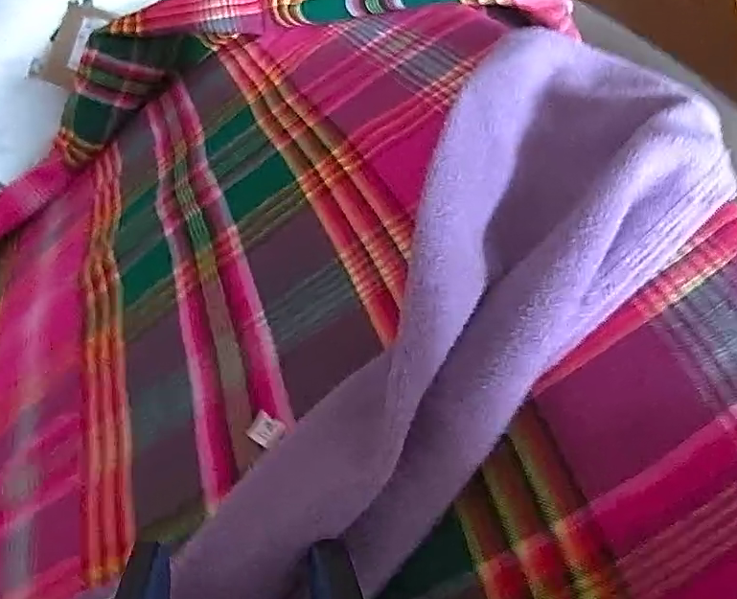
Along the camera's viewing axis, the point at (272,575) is 4.8 inches out.
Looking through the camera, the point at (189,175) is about 13.2 inches away.
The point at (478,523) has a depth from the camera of 5.4 inches.
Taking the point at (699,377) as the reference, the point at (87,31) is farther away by 37.4 inches.
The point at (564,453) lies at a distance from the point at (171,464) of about 5.6 inches.
